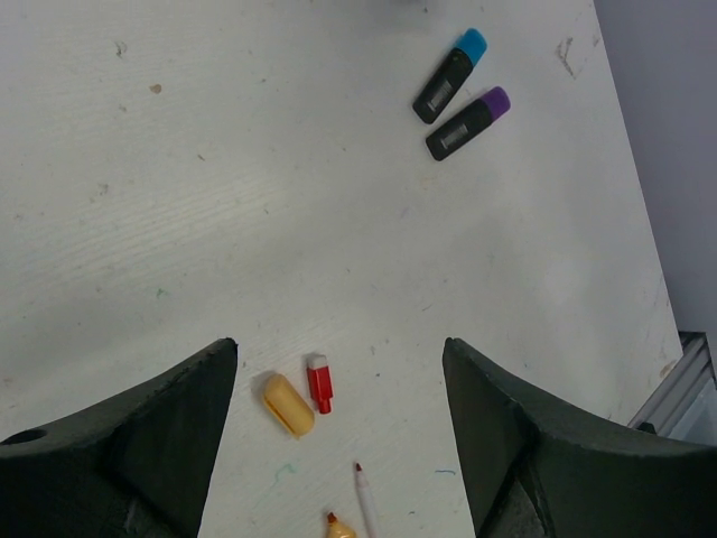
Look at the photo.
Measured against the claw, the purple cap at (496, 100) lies right.
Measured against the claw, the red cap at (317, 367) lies left.
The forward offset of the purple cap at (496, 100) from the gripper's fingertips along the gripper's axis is 30.6 centimeters.
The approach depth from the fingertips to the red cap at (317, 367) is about 7.4 centimeters.
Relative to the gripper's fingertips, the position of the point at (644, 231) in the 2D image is higher.
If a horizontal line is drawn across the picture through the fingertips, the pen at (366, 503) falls below it.
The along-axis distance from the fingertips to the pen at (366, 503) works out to 0.9 centimeters.
